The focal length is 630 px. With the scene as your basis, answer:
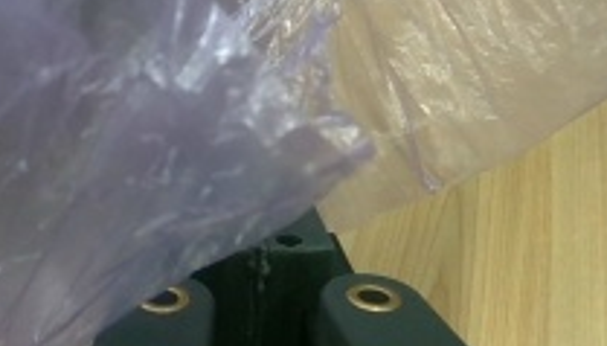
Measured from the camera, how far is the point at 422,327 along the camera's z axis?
2.94 inches

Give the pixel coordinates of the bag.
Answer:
[71,62]

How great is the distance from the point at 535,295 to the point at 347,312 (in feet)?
0.664

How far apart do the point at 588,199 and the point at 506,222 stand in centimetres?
3.3

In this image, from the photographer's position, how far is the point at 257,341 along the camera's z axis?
8.8cm

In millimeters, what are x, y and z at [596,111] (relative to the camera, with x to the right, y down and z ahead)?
(131, -28, 321)

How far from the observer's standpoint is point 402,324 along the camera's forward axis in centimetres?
7.5

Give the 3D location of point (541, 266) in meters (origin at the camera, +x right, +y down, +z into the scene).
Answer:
(0.091, 0.037, 0.268)

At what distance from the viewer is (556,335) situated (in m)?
0.246

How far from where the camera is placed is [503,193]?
0.298 meters

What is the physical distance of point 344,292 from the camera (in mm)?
81

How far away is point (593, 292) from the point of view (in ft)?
0.841

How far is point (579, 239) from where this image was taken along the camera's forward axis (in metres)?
0.274
